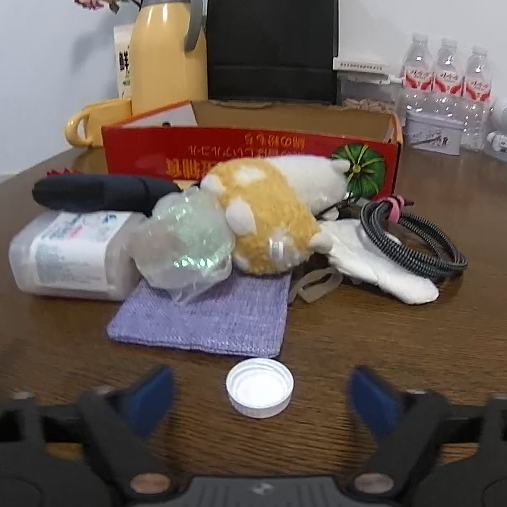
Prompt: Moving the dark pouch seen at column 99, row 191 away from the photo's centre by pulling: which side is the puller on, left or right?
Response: left

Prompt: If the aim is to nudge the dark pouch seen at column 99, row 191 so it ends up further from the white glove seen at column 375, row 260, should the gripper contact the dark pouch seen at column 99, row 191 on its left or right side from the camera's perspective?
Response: right

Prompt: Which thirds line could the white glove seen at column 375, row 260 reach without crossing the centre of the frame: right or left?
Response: right

